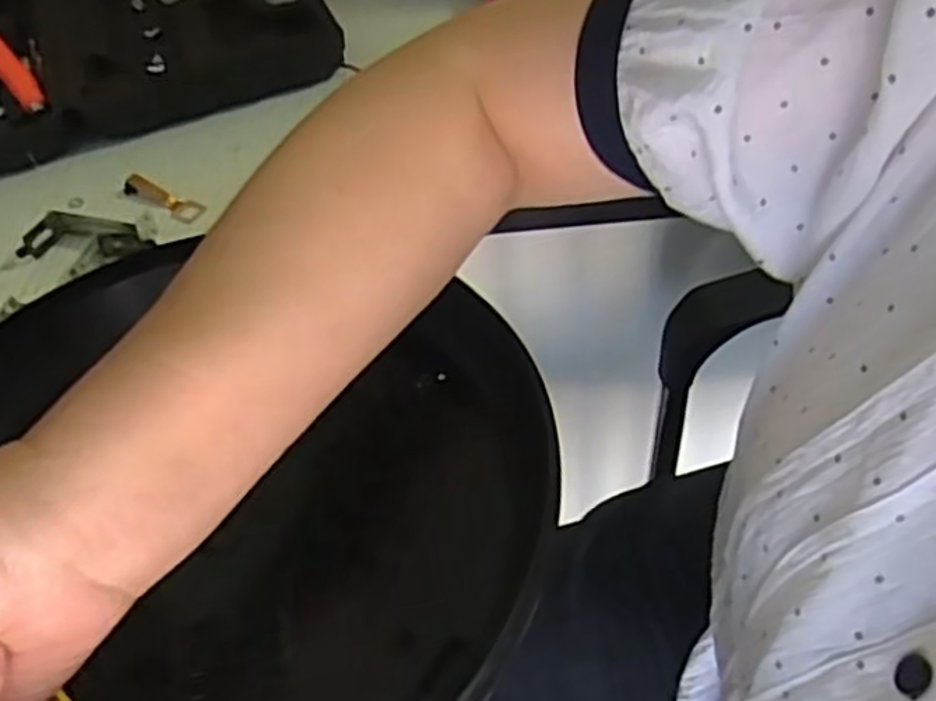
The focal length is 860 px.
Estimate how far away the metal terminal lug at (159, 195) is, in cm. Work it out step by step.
Edge pixels: (124, 181), (201, 217)
Physical size ≈ 4.7 cm
Size in the image = √((201 − 124)² + (217 − 181)²) = 85 px
Distance = focal length × physical size ÷ size in the image = 860 × 4.7 ÷ 85 = 47.6 cm
